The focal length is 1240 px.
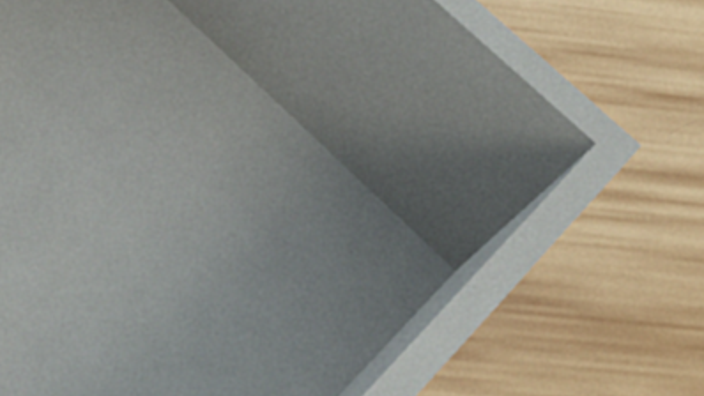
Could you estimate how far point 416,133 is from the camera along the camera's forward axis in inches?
15.66

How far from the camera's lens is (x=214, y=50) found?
0.451 metres

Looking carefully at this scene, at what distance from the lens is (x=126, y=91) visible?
43.7cm

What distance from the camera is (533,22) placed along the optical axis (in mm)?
493

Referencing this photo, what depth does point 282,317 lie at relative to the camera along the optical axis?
0.422 metres

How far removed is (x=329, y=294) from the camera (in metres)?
0.430

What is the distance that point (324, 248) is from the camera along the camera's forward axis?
43.5 cm

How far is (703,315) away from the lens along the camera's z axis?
0.465 m
